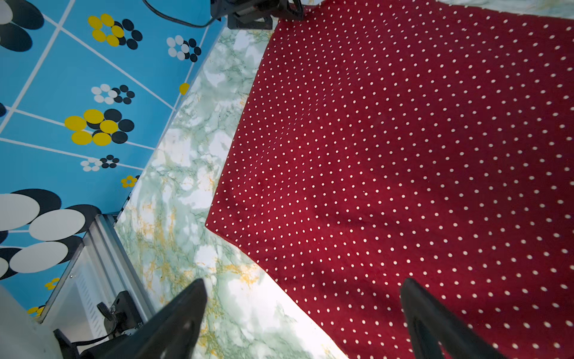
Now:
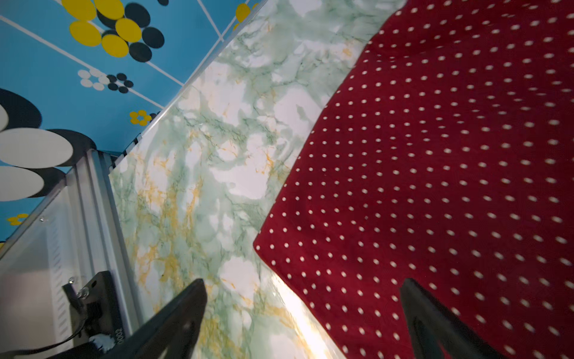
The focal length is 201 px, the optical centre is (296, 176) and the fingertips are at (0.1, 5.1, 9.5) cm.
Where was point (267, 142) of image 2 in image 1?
[208, 170]
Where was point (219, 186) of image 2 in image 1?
[185, 207]
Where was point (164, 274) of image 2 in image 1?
[162, 276]
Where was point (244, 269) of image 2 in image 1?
[208, 251]
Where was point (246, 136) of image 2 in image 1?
[196, 170]
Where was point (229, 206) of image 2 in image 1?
[193, 217]
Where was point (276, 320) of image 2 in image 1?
[229, 272]
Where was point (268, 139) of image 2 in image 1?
[208, 168]
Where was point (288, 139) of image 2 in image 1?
[220, 164]
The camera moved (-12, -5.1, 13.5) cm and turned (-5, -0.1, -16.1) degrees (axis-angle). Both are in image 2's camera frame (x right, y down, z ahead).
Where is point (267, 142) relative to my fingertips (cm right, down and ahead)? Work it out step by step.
Match in image 1: (208, 170)
Lens distortion: small
Corrected for the turn = (208, 170) rotated by (5, 0.1, 16.1) degrees = (215, 128)
Parallax in x = 215 - 267 = -52 px
Pixels from centre = 215 - 296 = -81 px
Depth = (focal length × move right - pixels from centre × move ahead) / parallax = (201 × (-12) - (-81) × 13.5) / (-52) = (-2412 - (-1093.5)) / (-52) = -1318.5 / (-52) = 25.4 cm
Right of the camera ≈ -3.6 cm
Down from the camera ≈ -4.0 cm
From the fingertips = (right, down, depth) - fingertips = (-3.6, -4.0, 25.4) - (0.1, 5.1, 9.5) = (-3.7, -9.1, 15.9) cm
Would the fingertips close on that exact spot? no
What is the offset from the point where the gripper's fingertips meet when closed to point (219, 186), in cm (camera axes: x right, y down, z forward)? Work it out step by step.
Match in image 1: (185, 207)
Lens distortion: small
Corrected for the turn = (185, 207) rotated by (5, 0.1, 16.1) degrees = (184, 158)
Parallax in x = 184 - 219 = -35 px
Pixels from centre = 184 - 296 = -112 px
Depth = (focal length × move right - pixels from centre × move ahead) / parallax = (201 × (-12) - (-112) × 13.5) / (-35) = (-2412 - (-1512)) / (-35) = -900 / (-35) = 25.7 cm
Right of the camera = (x - centre x) × depth / focal length = (219 - 296) × 25.7 / 201 = -9.8 cm
Down from the camera = (y - centre y) × depth / focal length = (186 - 176) × 25.7 / 201 = 1.3 cm
From the fingertips = (right, down, depth) - fingertips = (-9.8, 1.3, 25.7) - (0.1, 5.1, 9.5) = (-9.9, -3.8, 16.2) cm
Would the fingertips close on that exact spot? no
